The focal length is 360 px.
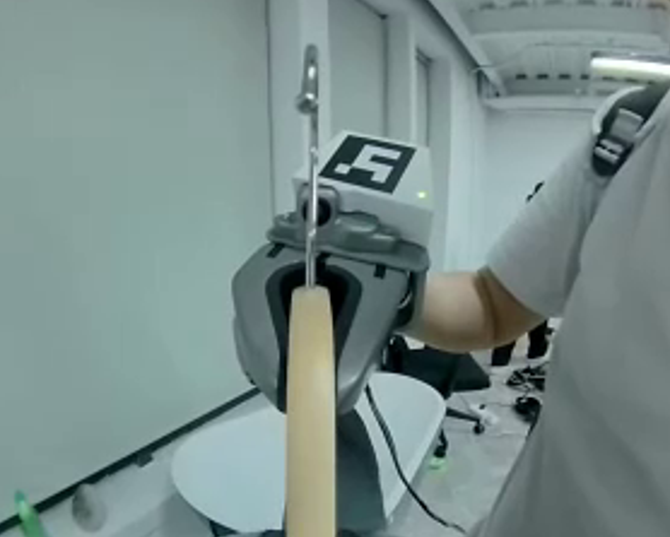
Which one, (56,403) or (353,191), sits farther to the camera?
(56,403)

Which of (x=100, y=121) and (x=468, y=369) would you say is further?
(x=468, y=369)

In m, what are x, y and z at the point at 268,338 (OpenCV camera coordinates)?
(-0.030, 0.031, 0.160)

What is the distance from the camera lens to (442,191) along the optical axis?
349.0cm

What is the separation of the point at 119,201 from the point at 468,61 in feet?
13.402

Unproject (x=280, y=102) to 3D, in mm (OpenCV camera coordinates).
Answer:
(-237, -776, 1682)

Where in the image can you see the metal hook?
(312, 150)

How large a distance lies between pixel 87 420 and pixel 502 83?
218.09 inches

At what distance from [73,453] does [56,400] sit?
7.86 inches

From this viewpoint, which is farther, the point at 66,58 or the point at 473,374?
the point at 473,374

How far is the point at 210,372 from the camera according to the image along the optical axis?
1.430 metres

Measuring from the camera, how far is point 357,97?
2.335 meters

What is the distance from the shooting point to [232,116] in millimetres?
1512

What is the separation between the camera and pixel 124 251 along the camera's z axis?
3.667 ft

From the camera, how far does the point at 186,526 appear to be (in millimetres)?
1051

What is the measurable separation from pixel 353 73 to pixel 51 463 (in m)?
2.507

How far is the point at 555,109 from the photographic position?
14.037 ft

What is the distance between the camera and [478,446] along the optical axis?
207.0 centimetres
